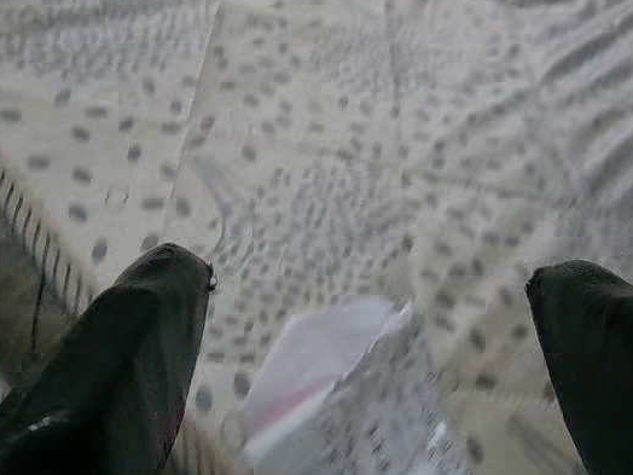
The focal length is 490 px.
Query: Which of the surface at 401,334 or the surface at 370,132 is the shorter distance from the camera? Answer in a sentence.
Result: That's the surface at 401,334.
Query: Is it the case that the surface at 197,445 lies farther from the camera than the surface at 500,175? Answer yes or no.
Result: No
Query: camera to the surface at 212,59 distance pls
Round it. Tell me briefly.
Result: 25 cm from the camera.
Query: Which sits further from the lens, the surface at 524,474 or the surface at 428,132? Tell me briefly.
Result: the surface at 428,132
